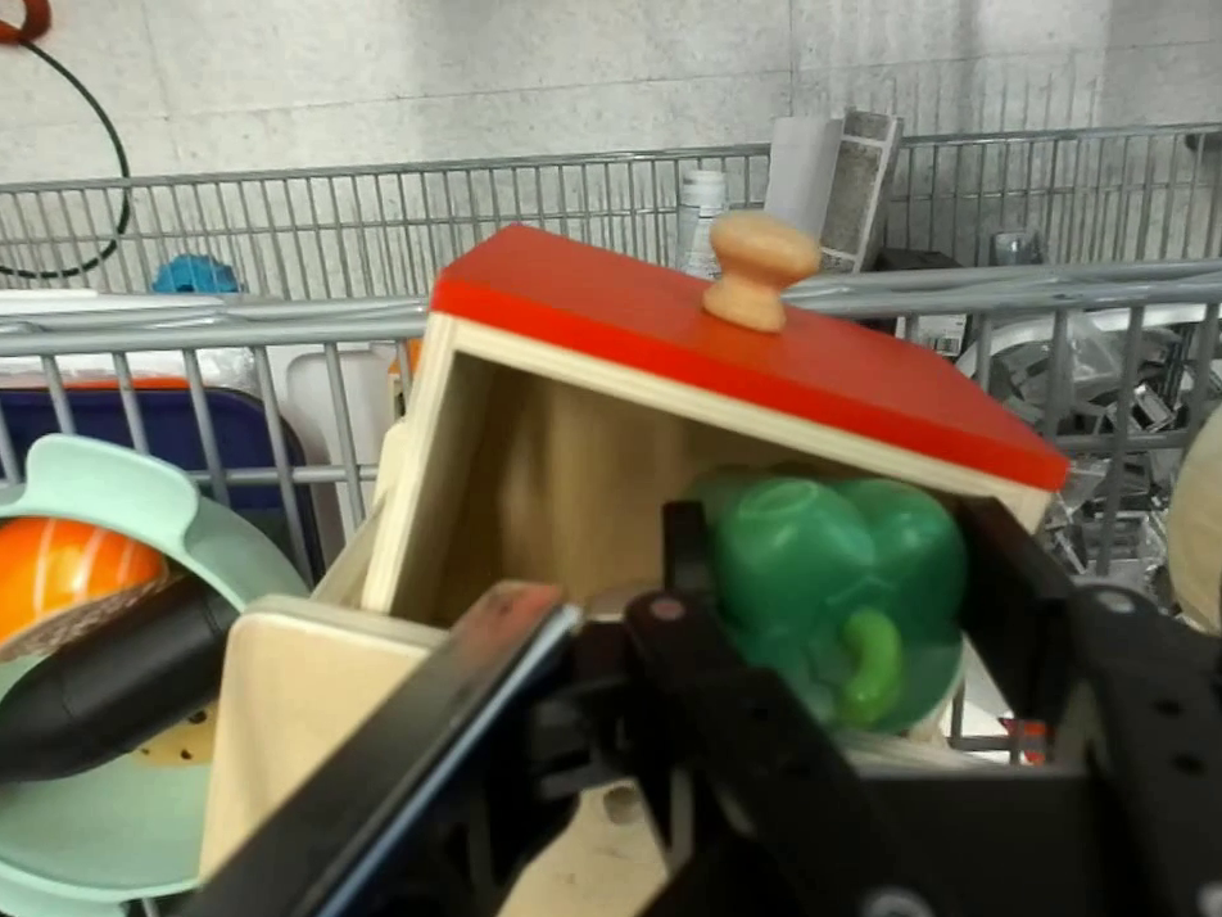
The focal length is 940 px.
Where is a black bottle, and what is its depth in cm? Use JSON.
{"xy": [96, 700], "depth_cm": 23.6}
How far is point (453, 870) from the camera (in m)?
0.090
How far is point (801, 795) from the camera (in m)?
0.083
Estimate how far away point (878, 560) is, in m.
0.140
